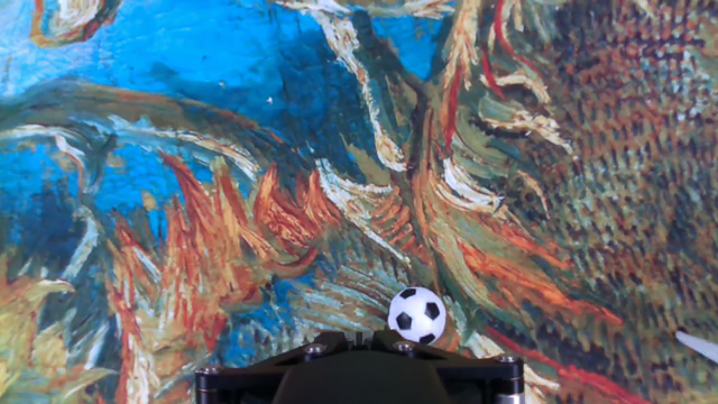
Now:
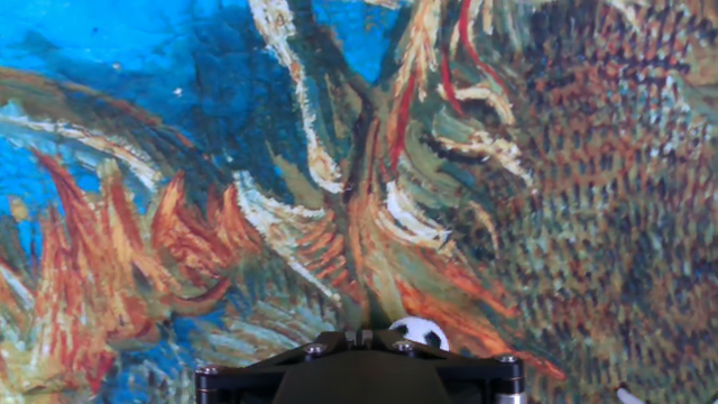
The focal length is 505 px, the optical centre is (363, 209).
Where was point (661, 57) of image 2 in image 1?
[676, 36]
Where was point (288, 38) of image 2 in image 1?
[354, 51]
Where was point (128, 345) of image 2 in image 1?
[237, 307]
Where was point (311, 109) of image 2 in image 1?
[375, 104]
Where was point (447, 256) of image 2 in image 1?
[501, 218]
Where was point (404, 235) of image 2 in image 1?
[462, 202]
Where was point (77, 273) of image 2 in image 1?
[195, 249]
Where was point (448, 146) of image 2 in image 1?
[493, 125]
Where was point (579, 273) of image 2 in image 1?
[625, 227]
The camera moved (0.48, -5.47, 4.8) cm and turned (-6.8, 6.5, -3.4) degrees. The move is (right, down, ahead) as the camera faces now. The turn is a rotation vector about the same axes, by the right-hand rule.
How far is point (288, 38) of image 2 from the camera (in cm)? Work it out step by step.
Match in image 1: (354, 51)
Lens distortion: small
Corrected for the turn = (354, 51) rotated by (6.8, -6.5, 3.4) degrees = (306, -21)
Parallax in y = -21 - 38 = -59 px
Pixels from centre = -21 - 209 = -230 px
Depth = (focal length × move down - pixels from centre × move ahead) / parallax = (505 × (-5.47) - (-230) × 4.8) / (-59) = (-2762.35 - (-1104)) / (-59) = -1658.35 / (-59) = 28.1 cm
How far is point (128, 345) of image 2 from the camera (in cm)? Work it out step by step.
Match in image 1: (237, 307)
Lens distortion: small
Corrected for the turn = (237, 307) rotated by (6.8, -6.5, 3.4) degrees = (173, 239)
Parallax in y = 239 - 345 = -106 px
Pixels from centre = 239 - 209 = 30 px
Depth = (focal length × move down - pixels from centre × move ahead) / parallax = (505 × (-5.47) - 30 × 4.8) / (-106) = (-2762.35 - 144) / (-106) = -2906.35 / (-106) = 27.4 cm
